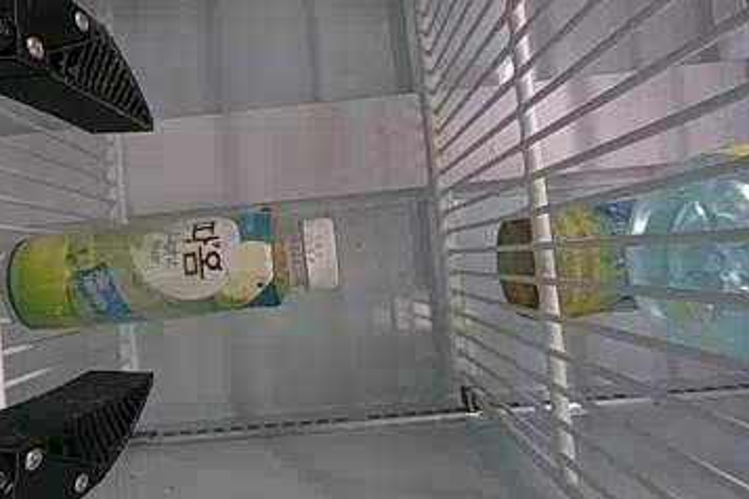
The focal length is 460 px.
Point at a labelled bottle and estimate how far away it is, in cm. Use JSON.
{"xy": [187, 267], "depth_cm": 23.7}
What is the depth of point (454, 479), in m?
0.27
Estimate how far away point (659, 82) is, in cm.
38.8
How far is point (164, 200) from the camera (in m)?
0.40
